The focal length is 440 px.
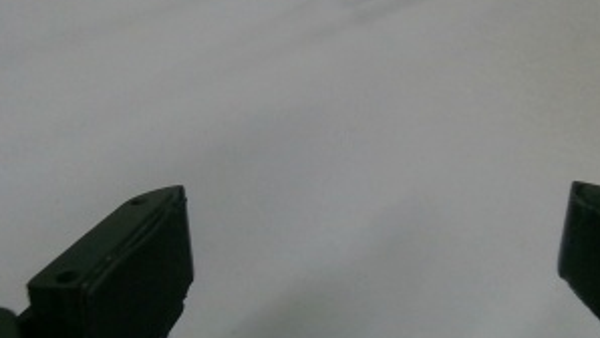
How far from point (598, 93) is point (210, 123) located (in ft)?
0.630

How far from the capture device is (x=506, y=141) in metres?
0.190

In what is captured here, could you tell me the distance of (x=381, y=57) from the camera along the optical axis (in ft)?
0.732

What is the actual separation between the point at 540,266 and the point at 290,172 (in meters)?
0.101

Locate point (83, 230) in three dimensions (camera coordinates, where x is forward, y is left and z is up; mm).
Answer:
(159, 76, -22)

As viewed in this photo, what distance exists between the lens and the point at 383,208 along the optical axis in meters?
0.167

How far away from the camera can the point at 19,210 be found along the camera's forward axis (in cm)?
16.3

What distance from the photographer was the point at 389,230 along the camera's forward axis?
16.1cm

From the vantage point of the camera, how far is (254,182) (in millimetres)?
174

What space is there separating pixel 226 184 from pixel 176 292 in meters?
0.087

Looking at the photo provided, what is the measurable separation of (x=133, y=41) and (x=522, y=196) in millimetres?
196

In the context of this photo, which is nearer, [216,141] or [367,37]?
[216,141]

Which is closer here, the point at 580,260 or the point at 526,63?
the point at 580,260

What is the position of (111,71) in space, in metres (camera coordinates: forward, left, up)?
(0.210, 0.087, 0.045)

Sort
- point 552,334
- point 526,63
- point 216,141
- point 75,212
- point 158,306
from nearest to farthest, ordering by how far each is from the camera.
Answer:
point 158,306 < point 552,334 < point 75,212 < point 216,141 < point 526,63

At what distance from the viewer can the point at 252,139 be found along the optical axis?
7.35 inches

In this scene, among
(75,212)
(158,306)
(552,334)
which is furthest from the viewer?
(75,212)

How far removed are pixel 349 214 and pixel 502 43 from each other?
14.5 centimetres

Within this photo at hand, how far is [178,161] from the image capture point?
7.04 inches

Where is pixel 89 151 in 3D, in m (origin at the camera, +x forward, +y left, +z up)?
(0.181, 0.084, 0.007)

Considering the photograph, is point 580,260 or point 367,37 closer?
point 580,260

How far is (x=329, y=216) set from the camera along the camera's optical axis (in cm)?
16.4

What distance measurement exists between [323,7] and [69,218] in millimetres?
170
